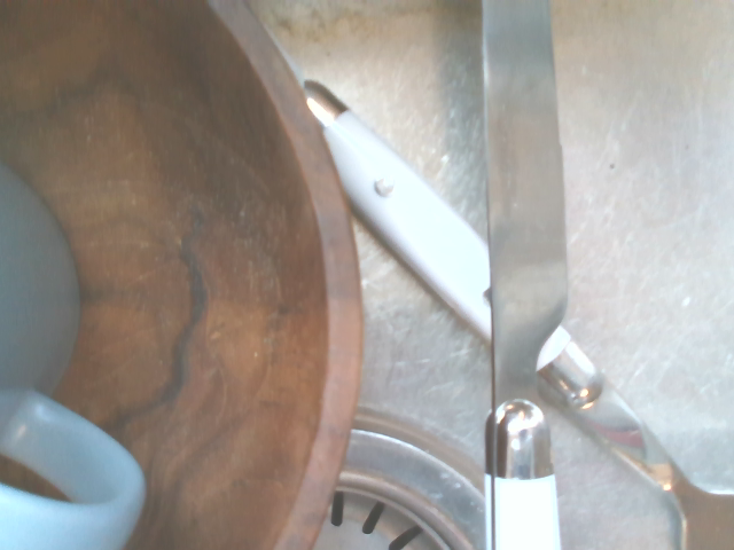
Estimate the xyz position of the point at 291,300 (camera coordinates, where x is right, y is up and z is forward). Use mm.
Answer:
(-16, -7, 149)

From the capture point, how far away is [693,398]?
0.170m

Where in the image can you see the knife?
(523,288)

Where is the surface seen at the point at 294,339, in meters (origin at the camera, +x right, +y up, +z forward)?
(-0.016, -0.015, 0.148)

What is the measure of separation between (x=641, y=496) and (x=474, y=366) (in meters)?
0.051

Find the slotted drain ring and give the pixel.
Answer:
(397,505)

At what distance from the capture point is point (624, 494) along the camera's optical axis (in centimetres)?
17.2

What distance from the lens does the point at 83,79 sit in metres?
0.165

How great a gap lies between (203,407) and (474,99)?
3.92 inches

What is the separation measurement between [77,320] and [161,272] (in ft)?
0.074

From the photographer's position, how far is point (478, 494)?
0.170m

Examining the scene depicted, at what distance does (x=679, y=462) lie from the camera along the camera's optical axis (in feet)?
0.556

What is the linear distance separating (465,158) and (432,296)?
3.5 cm

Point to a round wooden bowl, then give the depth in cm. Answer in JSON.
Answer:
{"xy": [208, 252], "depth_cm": 16.6}

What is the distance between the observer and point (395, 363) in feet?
0.574

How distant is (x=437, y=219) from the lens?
164mm

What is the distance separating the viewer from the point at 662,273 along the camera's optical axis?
17.0 cm
